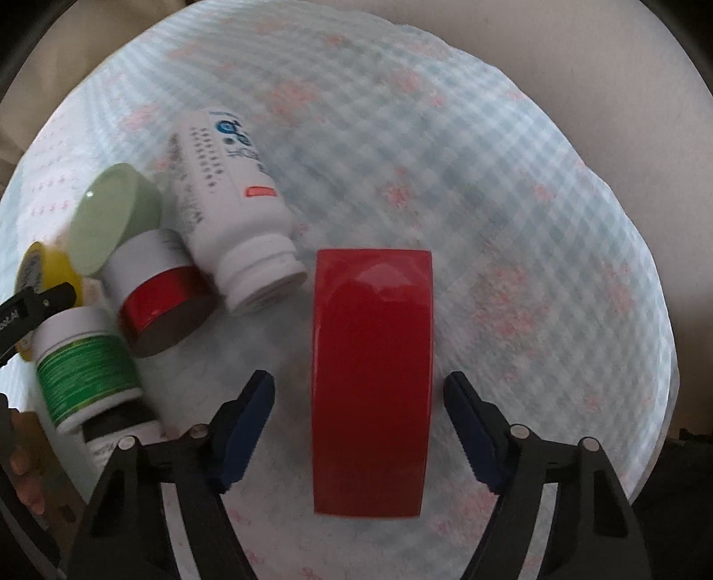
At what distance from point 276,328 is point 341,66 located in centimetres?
16.6

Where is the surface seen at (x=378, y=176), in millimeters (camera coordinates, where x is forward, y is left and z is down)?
(117, -10, -57)

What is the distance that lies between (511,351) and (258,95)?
7.83 inches

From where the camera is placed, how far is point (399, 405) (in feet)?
0.268

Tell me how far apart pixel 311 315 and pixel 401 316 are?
41 mm

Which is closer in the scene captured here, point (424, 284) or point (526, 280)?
point (424, 284)

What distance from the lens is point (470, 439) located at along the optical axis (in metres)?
0.079

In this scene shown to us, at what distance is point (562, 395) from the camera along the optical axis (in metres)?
0.104

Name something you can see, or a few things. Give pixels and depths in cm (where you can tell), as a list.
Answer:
- green-labelled jar (85, 362)
- flat red box (372, 370): 8.4 cm
- white bottle (232, 210): 8.5 cm
- pale green lid (112, 223)
- red-banded jar (156, 290): 7.7 cm

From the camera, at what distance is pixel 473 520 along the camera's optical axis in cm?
9.6

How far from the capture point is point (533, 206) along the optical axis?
0.383 feet

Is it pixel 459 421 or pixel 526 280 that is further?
pixel 526 280

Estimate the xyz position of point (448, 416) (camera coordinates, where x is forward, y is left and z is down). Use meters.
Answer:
(0.107, -0.040, 0.051)

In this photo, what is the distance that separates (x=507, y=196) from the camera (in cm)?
11.7

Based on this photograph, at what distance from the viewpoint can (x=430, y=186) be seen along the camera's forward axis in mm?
117

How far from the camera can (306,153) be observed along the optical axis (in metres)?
0.118

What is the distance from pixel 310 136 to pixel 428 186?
65mm
